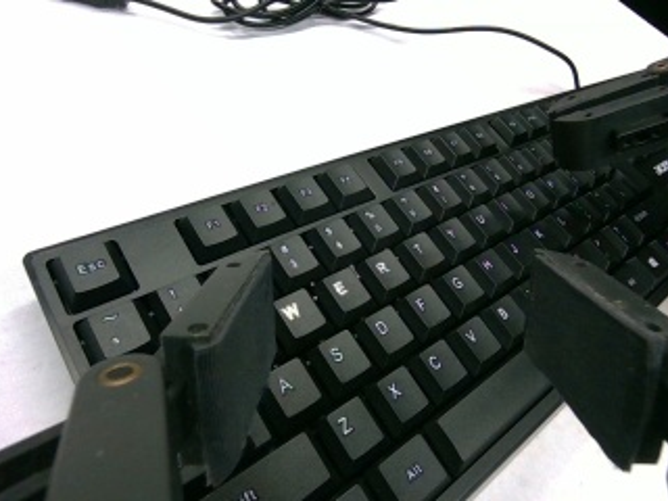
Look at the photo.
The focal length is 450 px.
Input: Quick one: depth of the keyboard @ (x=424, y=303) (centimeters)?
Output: 16 centimeters
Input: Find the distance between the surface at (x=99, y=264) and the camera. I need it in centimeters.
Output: 14 centimeters
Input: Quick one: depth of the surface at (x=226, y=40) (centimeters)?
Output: 25 centimeters
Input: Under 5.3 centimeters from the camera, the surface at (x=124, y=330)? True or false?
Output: false
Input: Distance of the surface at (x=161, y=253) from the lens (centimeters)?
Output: 15 centimeters
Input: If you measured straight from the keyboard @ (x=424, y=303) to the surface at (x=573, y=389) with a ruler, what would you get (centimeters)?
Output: 8 centimeters
